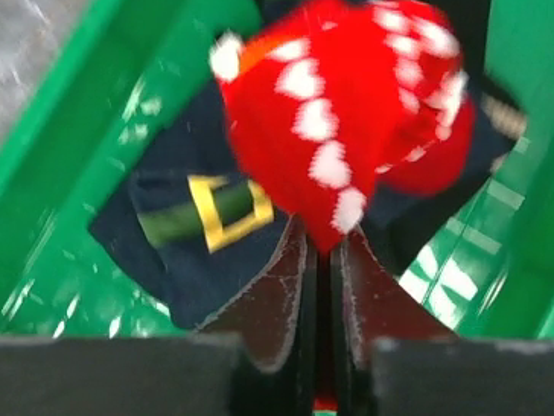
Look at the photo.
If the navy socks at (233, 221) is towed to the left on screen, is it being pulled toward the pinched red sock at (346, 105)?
No.
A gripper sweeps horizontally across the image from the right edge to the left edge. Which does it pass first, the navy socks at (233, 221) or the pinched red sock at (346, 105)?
The pinched red sock.
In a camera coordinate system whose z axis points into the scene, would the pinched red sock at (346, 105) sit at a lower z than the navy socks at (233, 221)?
Yes.
